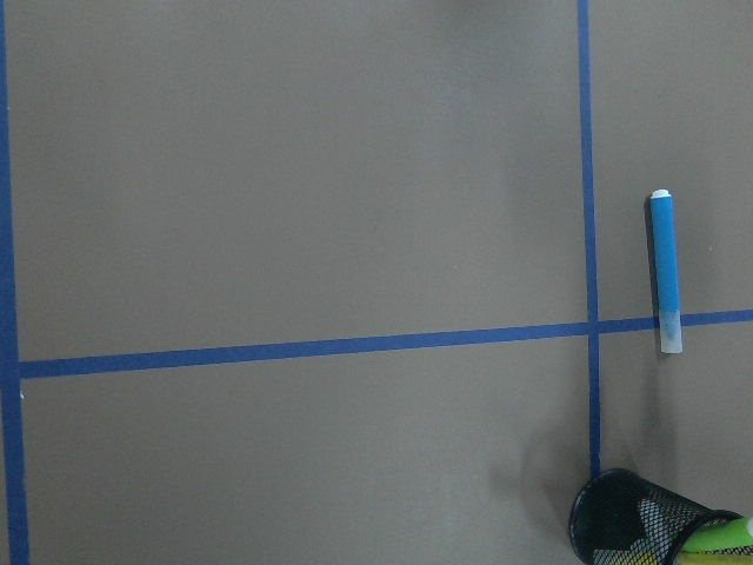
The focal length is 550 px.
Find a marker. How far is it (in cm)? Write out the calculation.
Pixel: (662, 214)
Endpoints: (660, 190), (672, 352)
Apparent size = √((672 − 660)² + (352 − 190)²) = 162 px
True size ≈ 13.2 cm
Depth = focal length × true size / apparent size = 550 × 13.2 / 162 = 44.8 cm
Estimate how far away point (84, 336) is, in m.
0.321
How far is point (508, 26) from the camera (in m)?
0.404
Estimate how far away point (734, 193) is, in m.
0.475
